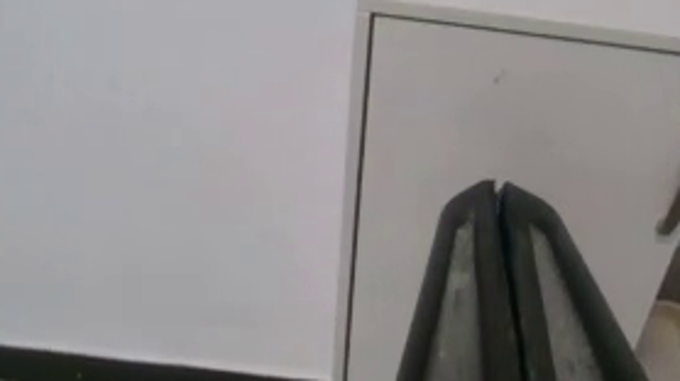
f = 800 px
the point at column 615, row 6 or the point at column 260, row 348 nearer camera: The point at column 615, row 6.
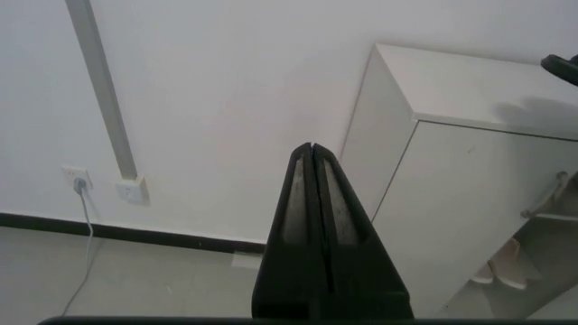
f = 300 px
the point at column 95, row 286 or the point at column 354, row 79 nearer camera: The point at column 354, row 79.
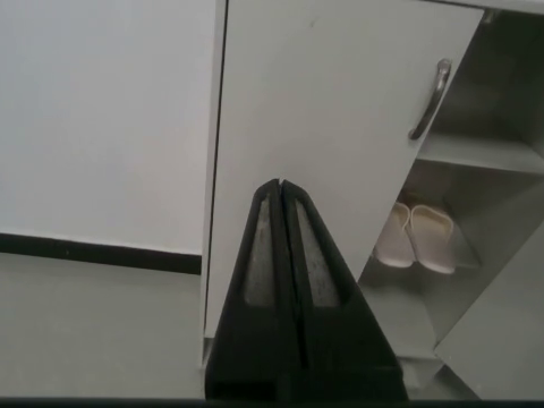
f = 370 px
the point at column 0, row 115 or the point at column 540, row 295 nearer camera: The point at column 540, row 295.
